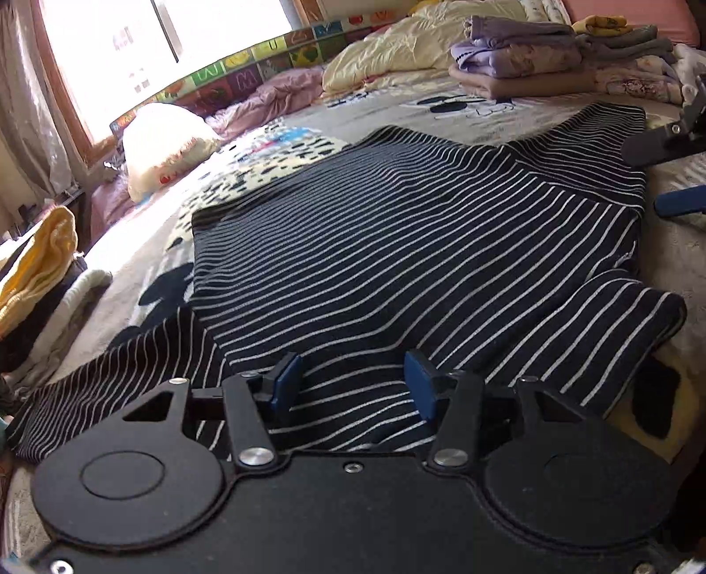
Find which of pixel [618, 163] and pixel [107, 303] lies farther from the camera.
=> Looks like pixel [107, 303].
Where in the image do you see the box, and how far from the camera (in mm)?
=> I don't see the box anywhere in the frame.
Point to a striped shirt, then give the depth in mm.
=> [397, 247], 207 millimeters
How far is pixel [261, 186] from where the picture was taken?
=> 375 millimeters from the camera.
